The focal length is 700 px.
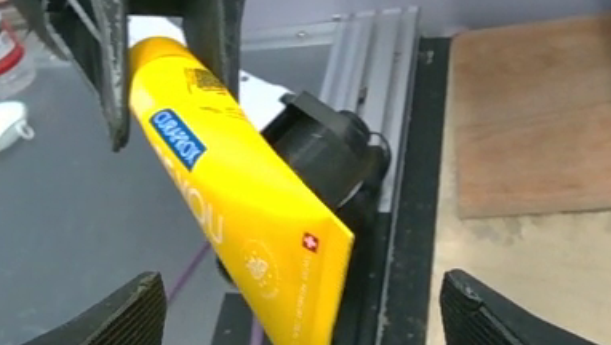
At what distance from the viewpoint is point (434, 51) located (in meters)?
0.72

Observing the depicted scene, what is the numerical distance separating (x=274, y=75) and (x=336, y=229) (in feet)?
2.08

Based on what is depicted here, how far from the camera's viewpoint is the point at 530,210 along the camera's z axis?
55.4cm

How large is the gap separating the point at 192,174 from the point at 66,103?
0.70 meters

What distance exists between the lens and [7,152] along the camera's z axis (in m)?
0.79

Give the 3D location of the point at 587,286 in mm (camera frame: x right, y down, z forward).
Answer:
(204, 82, 507)

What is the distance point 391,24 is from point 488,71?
139 millimetres

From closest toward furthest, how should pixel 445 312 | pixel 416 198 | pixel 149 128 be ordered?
pixel 445 312
pixel 149 128
pixel 416 198

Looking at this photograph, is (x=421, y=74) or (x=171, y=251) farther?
(x=421, y=74)

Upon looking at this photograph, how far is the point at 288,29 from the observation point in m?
0.81

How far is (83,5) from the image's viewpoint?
9.46 inches

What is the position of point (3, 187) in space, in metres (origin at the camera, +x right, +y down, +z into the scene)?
(-0.325, 0.015, 0.756)

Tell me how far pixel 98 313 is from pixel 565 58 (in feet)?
1.99

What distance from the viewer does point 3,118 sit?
76.9 cm

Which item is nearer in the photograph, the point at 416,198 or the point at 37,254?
the point at 416,198

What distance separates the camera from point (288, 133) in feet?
1.60

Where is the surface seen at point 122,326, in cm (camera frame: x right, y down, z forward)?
(-2.7, 2.3, 10.7)

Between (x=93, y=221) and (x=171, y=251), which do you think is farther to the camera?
(x=93, y=221)

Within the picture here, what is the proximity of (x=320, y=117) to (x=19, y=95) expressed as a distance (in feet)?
1.72

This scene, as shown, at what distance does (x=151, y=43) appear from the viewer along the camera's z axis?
241mm

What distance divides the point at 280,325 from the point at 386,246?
436 mm

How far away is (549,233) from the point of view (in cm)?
54.2

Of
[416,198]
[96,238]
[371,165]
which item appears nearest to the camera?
[371,165]
